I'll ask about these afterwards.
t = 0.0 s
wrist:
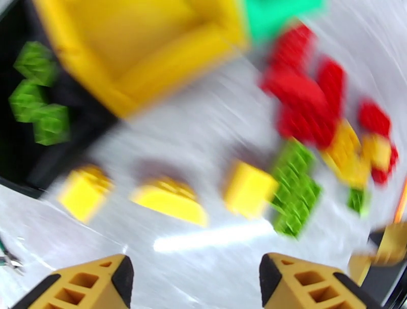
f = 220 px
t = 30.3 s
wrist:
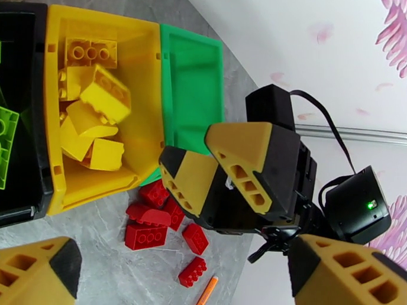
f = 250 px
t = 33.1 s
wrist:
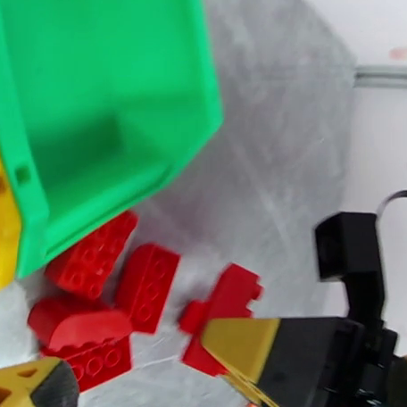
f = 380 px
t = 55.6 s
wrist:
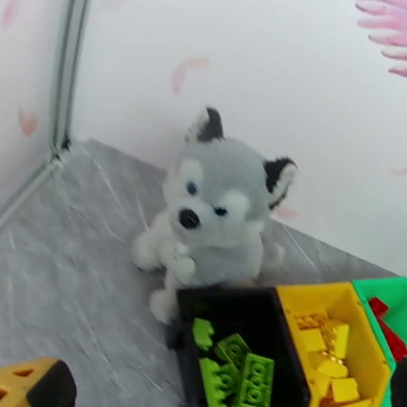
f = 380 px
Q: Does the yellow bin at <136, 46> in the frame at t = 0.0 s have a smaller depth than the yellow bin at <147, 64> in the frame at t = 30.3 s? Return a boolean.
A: true
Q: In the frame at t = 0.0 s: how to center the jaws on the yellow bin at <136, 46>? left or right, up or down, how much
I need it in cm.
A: 5.8 cm left / 9.8 cm up
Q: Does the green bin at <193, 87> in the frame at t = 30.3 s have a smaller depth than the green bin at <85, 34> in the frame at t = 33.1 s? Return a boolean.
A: false
